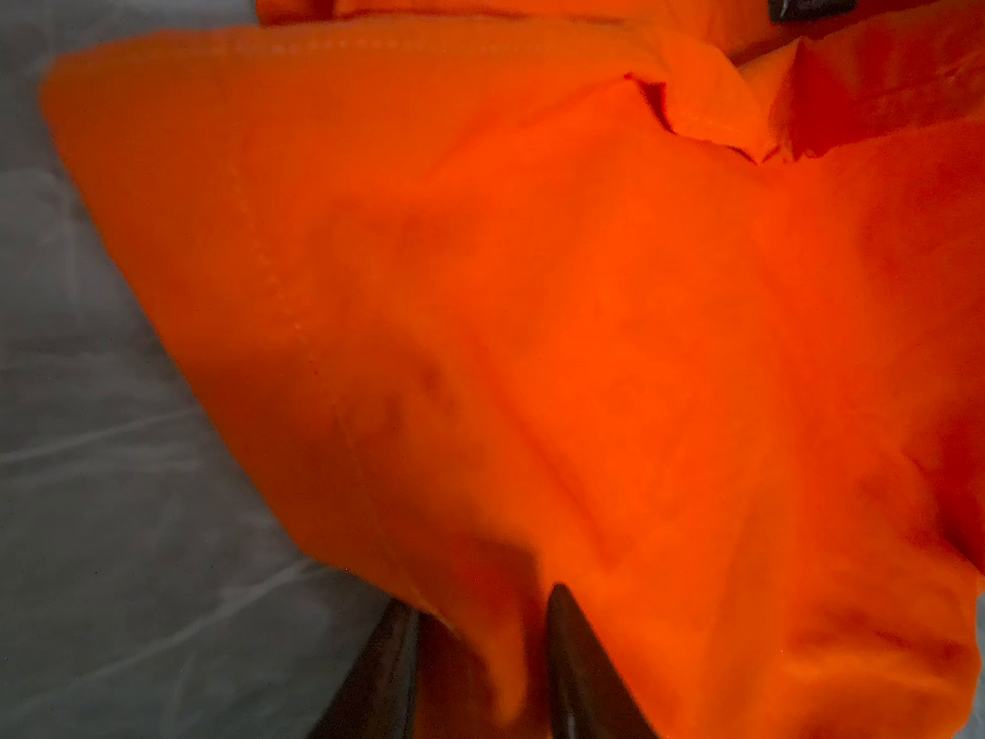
> How long is a straight line from the fingertips to the orange cloth at (556,321) in centimetres?
6.8 cm
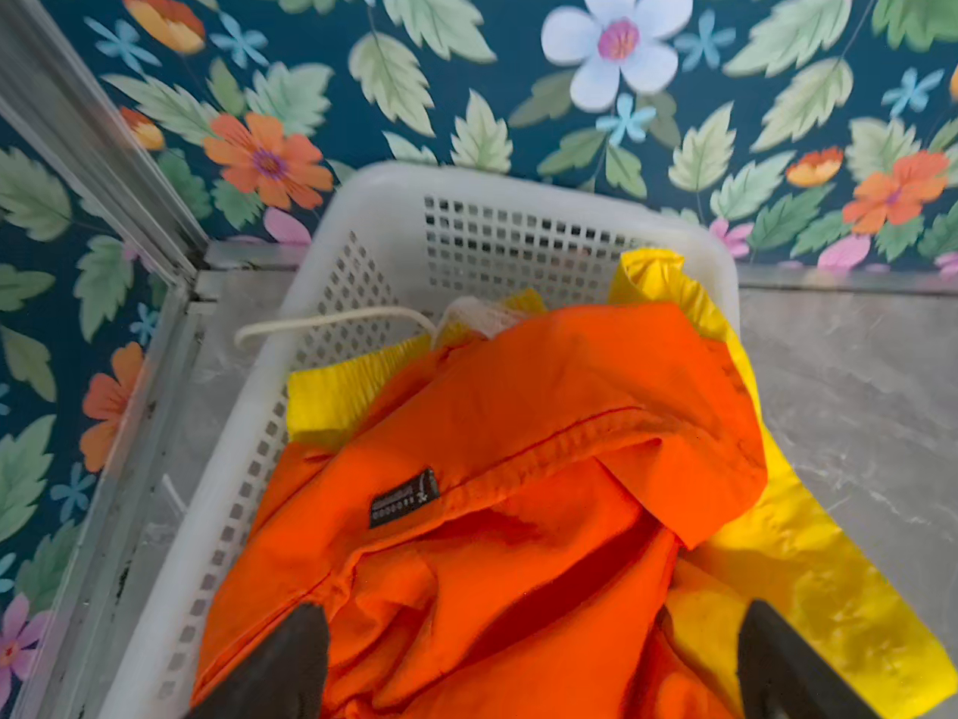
> How long is a straight line from the fingertips to the aluminium frame post at (36,86) in centimetres?
42.4 cm
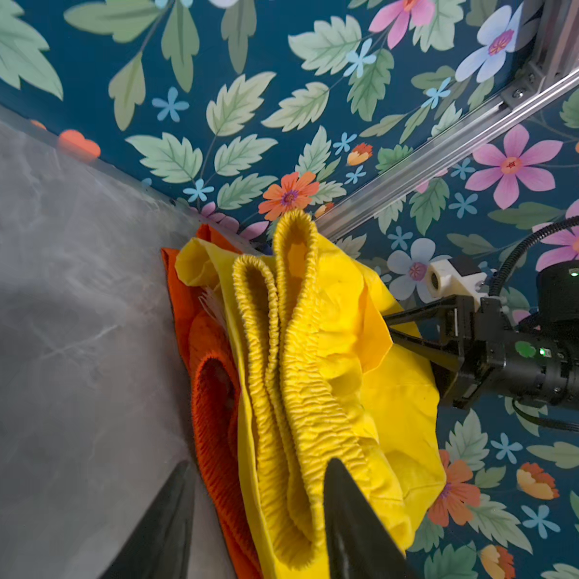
> How long is a straight line from the fingertips to the ribbed yellow waistband at (298,381) in centimetres?
8.5 cm
